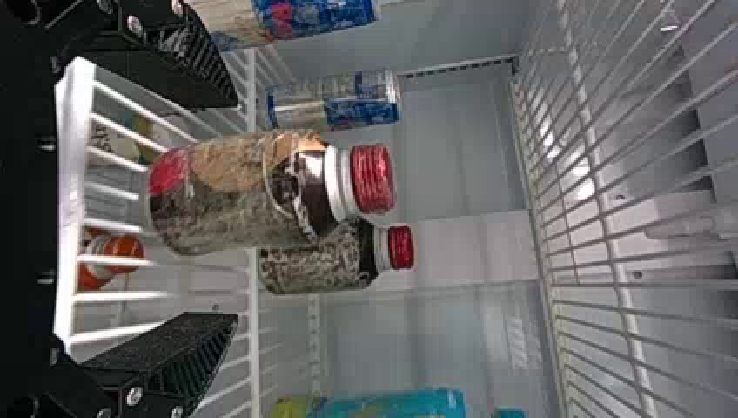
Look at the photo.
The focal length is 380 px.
Relative to the red-capped bottle at (335,265), does the red cap at (373,176) belong to the foreground or the background of the shot?
the foreground
Lowering the maximum range of a depth filter until one of the red-capped bottle at (335,265) or the red cap at (373,176) is dropped, which goes first?
the red-capped bottle
